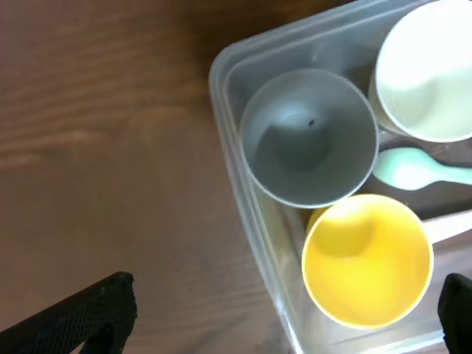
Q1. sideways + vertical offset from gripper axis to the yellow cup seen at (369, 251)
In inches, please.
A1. Right 2.3 inches, down 2.5 inches

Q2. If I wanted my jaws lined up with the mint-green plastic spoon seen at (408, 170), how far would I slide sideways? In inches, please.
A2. Right 3.9 inches

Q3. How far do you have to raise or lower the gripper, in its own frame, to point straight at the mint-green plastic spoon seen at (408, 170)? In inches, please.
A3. Down 1.3 inches

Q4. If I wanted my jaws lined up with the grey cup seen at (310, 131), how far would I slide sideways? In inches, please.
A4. Right 0.7 inches

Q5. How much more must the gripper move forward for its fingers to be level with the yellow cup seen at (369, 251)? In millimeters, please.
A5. 97 millimeters

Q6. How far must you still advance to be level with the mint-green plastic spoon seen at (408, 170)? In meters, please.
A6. 0.158 meters

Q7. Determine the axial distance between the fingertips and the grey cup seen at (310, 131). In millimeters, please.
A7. 142 millimeters

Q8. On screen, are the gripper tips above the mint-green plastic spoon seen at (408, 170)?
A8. No

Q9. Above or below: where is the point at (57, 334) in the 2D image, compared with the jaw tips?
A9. Below

